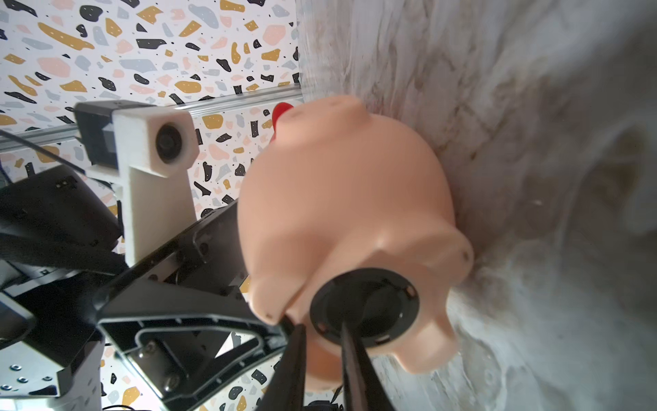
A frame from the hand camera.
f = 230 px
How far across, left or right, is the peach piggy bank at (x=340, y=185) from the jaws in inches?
right by 0.2 inches
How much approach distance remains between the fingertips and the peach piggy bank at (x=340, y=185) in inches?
approximately 0.4 inches
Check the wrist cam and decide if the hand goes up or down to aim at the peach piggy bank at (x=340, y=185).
up
